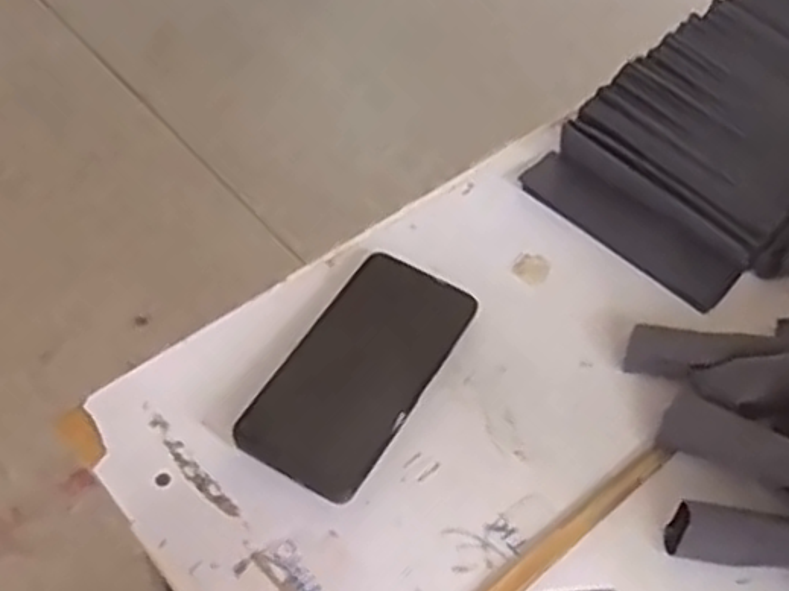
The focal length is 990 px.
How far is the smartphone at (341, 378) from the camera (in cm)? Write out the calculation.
Edge pixels: (424, 271), (283, 475)
Actual size across the line of sight ≈ 14.5 cm
Apparent size = √((424 − 283)² + (475 − 271)²) = 248 px
Distance = focal length × actual size ÷ apparent size = 990 × 14.5 ÷ 248 = 57.9 cm
